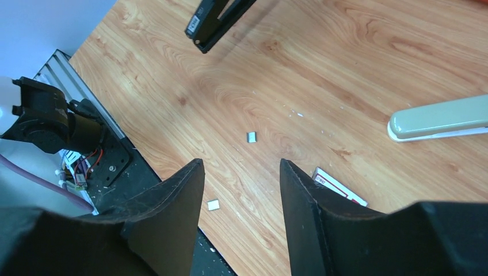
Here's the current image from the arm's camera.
Input: How far is it, along the gripper's heading, from the fingertips to the small labelled box located at x=327, y=178, in cm?
Output: 7 cm.
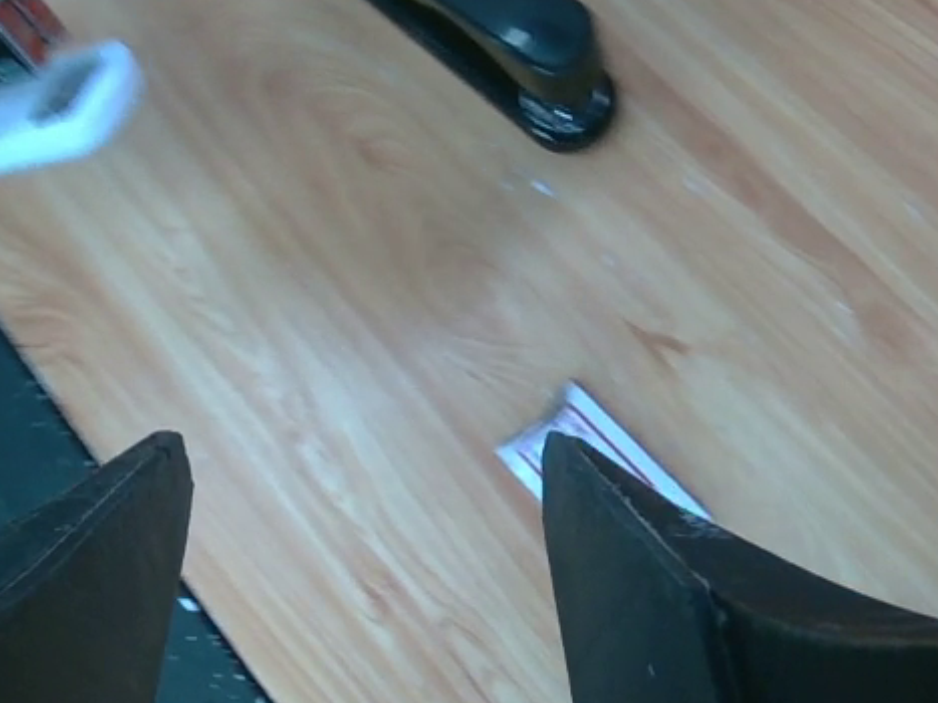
Input: How far is it, along the gripper's heading, from the fingertips to the stapler, in cm?
Output: 19 cm.
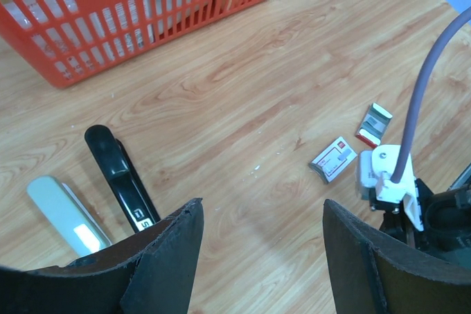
Input: How far is it, along the gripper's heading, from the fingertips to the small labelled box located at x=336, y=157, in cm?
Output: 21 cm.
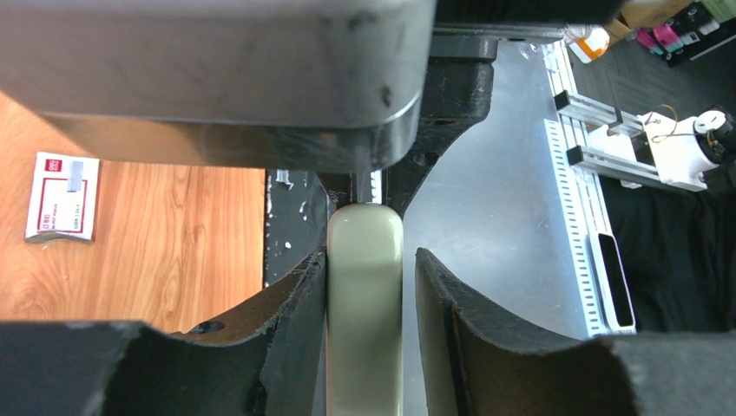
Input: How far is it, along the gripper's heading, from the fingertips to the small labelled box located at x=62, y=208, in cm?
Output: 10 cm.
